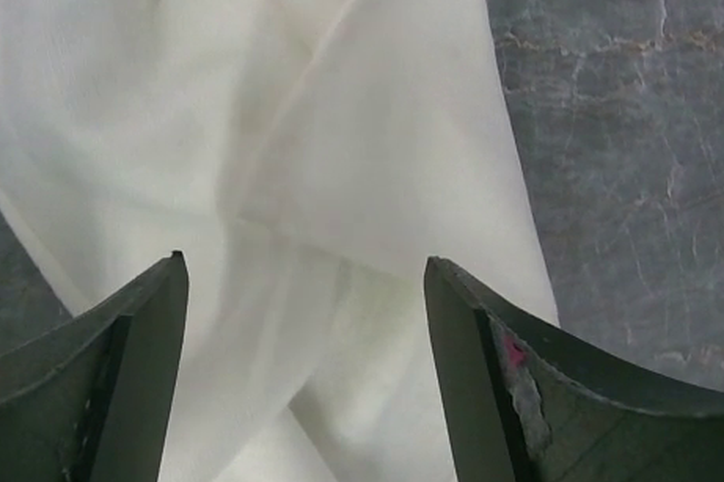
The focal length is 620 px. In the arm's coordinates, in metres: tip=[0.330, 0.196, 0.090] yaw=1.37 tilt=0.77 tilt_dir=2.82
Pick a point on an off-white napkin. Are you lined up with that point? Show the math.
Off-white napkin: pixel (201, 21)
Going straight down, the gripper lands at: (288, 235)
Error right in the picture ~ -0.026 m
Error up in the picture ~ 0.068 m
Picture right, in the arm's axes = (cos(yaw), sin(yaw)) = (cos(1.37), sin(1.37)) = (0.199, 0.980)
Picture up, in the arm's axes = (-sin(yaw), cos(yaw)) = (-0.980, 0.199)
Move = error right * picture right + error up * picture up = -0.026 * (0.199, 0.980) + 0.068 * (-0.980, 0.199) = (-0.072, -0.012) m
New position = tip + move = (0.330, 0.196) + (-0.072, -0.012) = (0.258, 0.184) m
Length of the move = sqrt((-0.072)**2 + (-0.012)**2) = 0.073 m
Lined up (within 0.02 m)? 0.073 >= 0.02, so no
